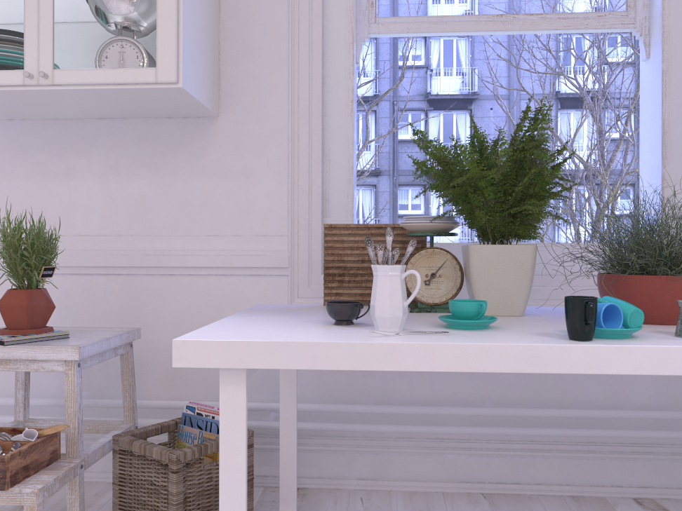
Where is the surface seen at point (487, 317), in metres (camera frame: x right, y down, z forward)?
(0.31, 0.13, 1.31)

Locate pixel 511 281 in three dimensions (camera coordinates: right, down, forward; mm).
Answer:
(406, 62, 1485)

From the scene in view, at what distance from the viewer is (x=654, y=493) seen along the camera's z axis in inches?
77.2

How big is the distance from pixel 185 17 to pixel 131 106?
0.37 meters

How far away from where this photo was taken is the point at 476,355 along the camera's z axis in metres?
1.07

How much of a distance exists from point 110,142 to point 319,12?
85cm

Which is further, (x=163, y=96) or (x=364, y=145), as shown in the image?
(x=364, y=145)

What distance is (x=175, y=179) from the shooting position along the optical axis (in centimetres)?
214

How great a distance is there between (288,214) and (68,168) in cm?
79

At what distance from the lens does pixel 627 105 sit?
527 centimetres

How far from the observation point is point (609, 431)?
77.9 inches

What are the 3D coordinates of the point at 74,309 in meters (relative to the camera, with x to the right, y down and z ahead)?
(-0.93, 0.19, 2.17)

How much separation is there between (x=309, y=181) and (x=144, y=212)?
1.91 ft

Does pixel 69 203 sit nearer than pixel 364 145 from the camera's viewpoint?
Yes

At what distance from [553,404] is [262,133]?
1328mm

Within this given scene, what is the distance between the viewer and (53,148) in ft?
7.12

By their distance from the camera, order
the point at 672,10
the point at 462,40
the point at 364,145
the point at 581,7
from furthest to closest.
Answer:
the point at 462,40 > the point at 364,145 > the point at 581,7 > the point at 672,10

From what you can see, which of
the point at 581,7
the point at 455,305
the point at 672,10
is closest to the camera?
the point at 455,305

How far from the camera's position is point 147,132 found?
2.15 m

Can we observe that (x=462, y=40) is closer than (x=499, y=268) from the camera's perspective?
No

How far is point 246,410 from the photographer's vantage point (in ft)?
3.74

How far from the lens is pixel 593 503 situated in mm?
1919

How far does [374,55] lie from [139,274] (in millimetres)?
3867
